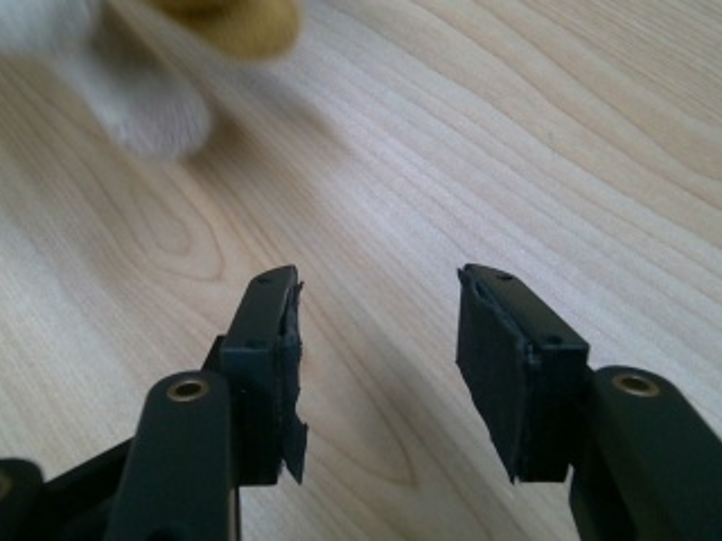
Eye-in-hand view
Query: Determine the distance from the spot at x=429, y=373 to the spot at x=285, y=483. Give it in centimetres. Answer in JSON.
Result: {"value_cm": 4.6}
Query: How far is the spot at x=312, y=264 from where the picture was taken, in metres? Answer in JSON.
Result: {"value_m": 0.142}
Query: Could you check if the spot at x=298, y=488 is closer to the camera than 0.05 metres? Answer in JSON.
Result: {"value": false}
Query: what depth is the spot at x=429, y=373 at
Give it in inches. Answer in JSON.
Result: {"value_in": 5.1}
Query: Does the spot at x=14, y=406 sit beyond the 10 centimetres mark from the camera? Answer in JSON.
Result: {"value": true}
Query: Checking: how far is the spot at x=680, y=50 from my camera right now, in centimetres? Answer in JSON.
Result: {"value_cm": 16.9}
